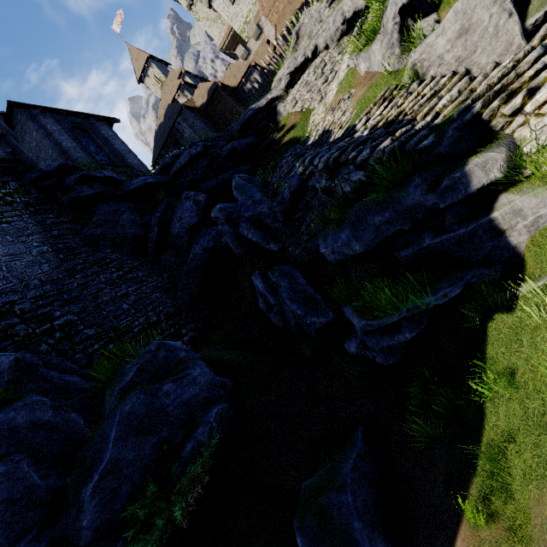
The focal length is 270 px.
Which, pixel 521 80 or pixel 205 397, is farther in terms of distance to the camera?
pixel 205 397

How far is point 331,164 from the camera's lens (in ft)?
24.0

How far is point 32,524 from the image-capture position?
5.48 metres

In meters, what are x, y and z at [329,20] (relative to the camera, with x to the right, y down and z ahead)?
(3.41, -15.37, 16.64)

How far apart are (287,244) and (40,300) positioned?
34.1 ft

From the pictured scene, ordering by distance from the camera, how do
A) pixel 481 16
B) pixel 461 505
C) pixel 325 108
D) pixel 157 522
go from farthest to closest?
pixel 325 108
pixel 481 16
pixel 157 522
pixel 461 505

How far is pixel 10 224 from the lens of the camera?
12.7 meters

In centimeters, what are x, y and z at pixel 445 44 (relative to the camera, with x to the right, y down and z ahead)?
(418, -557, 664)

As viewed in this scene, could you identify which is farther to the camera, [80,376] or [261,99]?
[261,99]

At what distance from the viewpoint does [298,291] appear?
953 centimetres

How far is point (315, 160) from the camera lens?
7.68 meters

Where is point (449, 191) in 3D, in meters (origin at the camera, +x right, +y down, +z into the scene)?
(3.00, -1.41, 4.67)

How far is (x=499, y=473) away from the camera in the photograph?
3.83 metres

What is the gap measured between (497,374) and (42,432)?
9.53m

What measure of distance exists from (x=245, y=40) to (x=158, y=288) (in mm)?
49777

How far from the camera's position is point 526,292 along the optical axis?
4.49 meters

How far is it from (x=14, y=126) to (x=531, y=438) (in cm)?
2680

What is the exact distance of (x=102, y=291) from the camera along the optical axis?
1300 cm

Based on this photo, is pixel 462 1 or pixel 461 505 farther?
pixel 462 1

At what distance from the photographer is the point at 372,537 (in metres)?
4.55

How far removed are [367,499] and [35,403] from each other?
25.3 feet

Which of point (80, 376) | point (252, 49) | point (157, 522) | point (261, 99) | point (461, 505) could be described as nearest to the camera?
point (461, 505)

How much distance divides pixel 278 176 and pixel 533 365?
10.2m
